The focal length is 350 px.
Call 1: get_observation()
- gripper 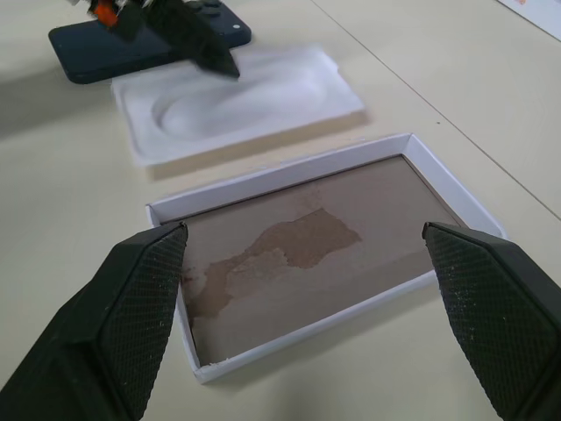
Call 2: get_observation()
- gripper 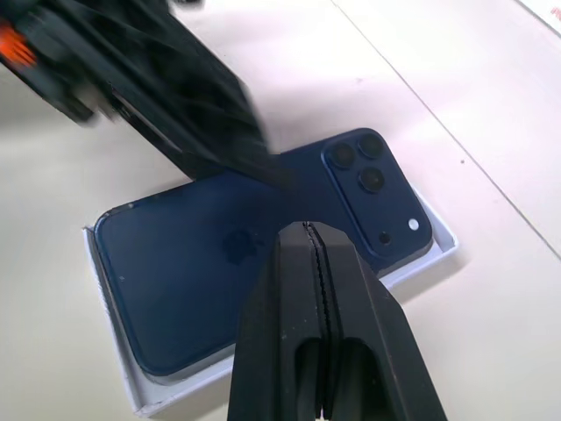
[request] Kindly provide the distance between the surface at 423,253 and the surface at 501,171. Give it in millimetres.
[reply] About 115 millimeters
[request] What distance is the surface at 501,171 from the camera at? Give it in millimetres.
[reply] About 258 millimeters
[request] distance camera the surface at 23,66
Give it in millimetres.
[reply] About 101 millimeters
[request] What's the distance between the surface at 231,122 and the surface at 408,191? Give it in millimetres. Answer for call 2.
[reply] About 124 millimeters
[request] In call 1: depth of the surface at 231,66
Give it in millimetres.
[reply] About 262 millimeters
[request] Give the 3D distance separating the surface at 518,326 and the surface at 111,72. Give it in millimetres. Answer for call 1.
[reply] About 307 millimeters
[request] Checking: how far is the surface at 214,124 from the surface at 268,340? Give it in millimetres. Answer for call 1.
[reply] About 161 millimeters
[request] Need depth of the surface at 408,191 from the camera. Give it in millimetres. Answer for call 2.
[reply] About 196 millimeters
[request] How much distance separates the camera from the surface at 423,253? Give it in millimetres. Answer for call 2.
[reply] About 202 millimeters
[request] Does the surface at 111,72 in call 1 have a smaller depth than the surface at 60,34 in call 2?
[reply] No
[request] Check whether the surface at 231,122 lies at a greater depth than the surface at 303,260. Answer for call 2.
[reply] Yes
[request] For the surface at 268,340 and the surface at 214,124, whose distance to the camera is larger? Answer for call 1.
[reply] The surface at 214,124
